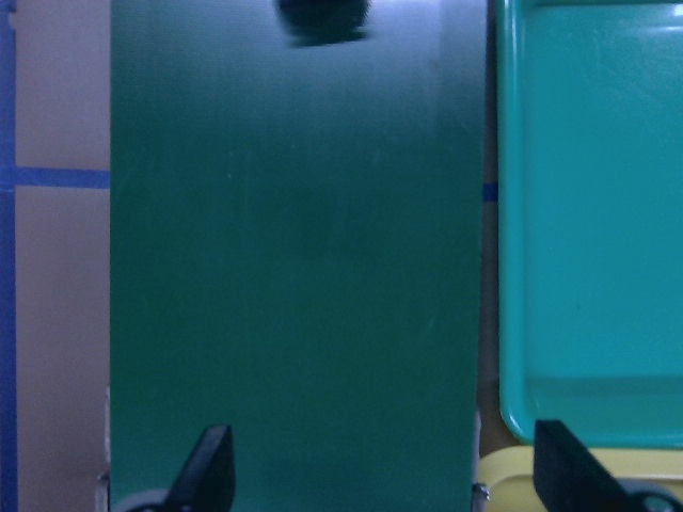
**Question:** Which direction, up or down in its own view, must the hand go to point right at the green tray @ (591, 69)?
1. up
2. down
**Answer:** 1

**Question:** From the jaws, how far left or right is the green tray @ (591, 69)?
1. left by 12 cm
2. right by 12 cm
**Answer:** 2

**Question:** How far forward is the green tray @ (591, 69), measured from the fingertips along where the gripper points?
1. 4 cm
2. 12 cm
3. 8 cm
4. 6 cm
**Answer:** 2

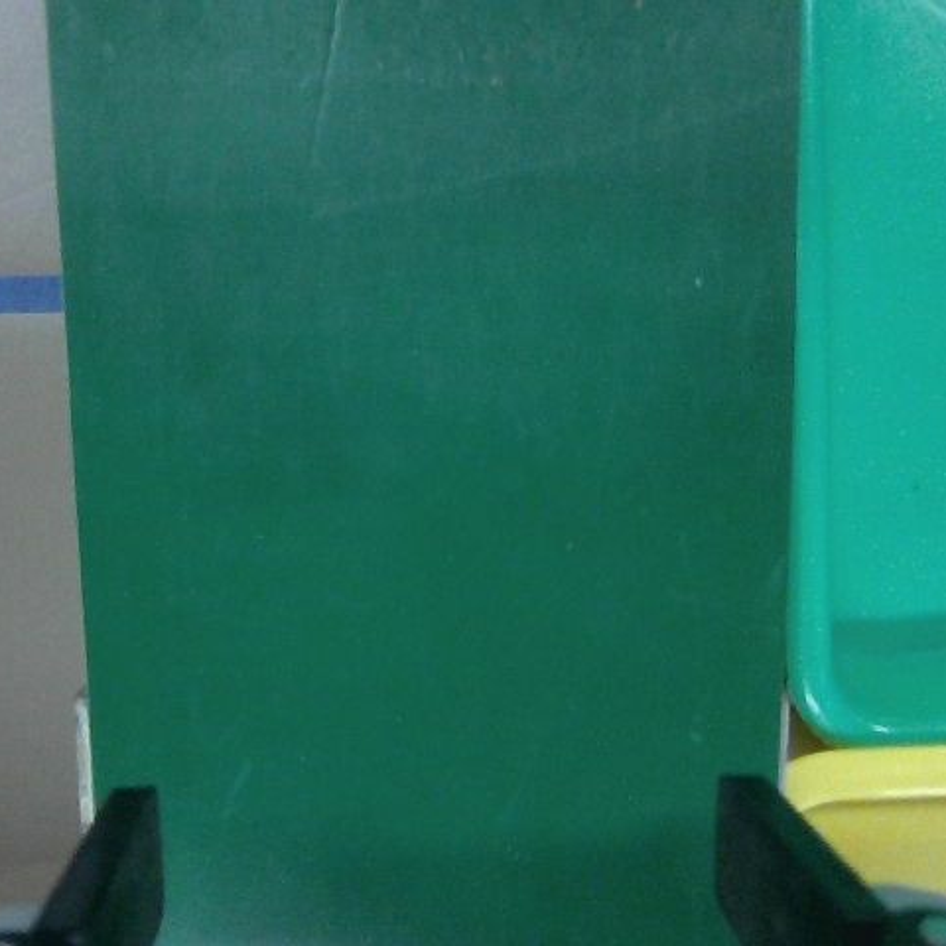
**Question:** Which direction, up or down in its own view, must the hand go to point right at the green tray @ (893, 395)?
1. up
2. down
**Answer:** 1

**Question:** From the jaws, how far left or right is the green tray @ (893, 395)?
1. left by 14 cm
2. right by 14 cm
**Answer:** 2

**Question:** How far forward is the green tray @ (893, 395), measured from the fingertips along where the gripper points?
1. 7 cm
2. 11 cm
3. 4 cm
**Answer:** 2

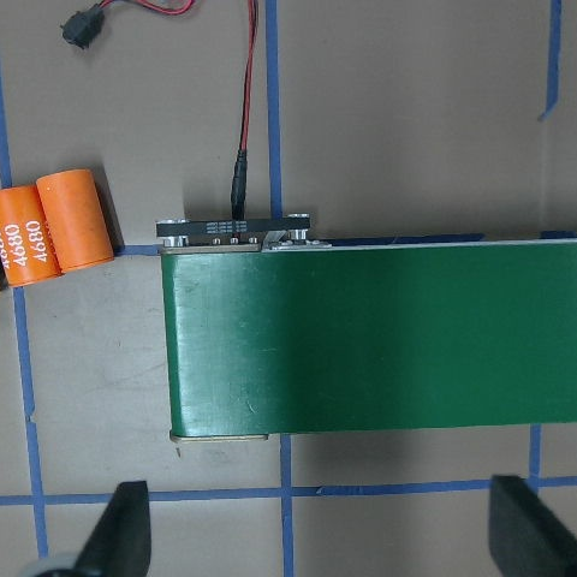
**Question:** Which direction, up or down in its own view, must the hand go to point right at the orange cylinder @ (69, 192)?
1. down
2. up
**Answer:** 2

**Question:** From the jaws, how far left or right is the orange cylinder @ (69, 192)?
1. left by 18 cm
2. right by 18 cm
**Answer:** 1

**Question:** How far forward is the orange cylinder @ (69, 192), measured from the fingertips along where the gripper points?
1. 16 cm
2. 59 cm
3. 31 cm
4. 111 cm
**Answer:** 3

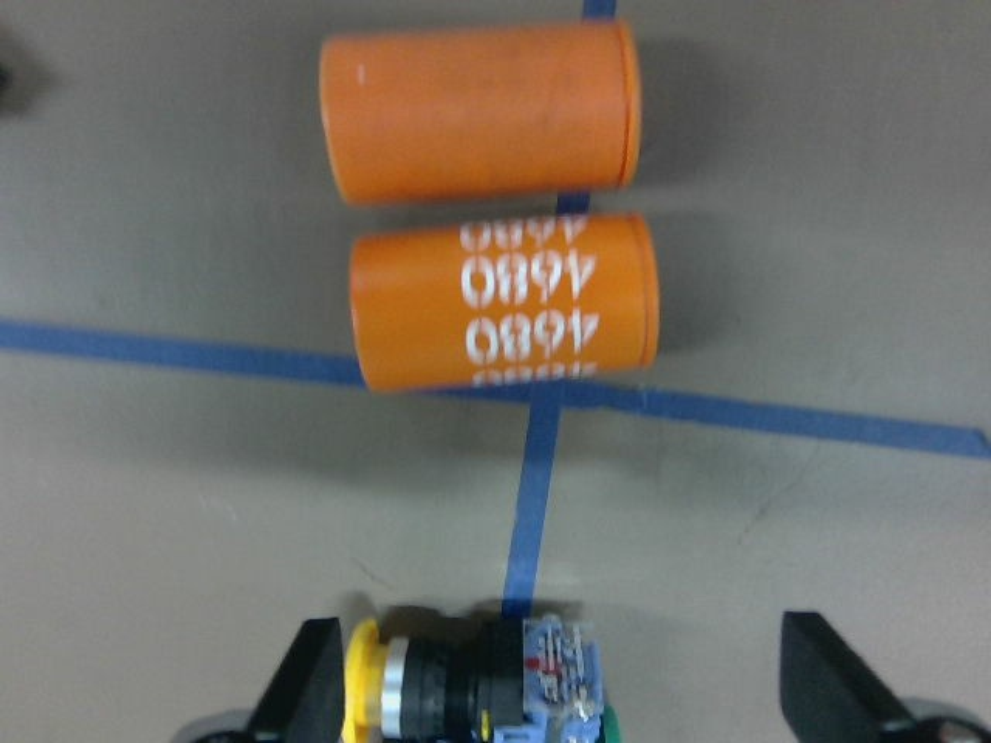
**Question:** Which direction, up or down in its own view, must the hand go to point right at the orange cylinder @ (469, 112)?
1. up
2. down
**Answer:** 1

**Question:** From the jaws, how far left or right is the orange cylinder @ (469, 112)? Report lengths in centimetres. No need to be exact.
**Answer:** left by 2 cm

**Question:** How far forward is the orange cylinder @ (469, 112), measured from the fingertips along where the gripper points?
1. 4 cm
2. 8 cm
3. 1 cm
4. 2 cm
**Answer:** 4

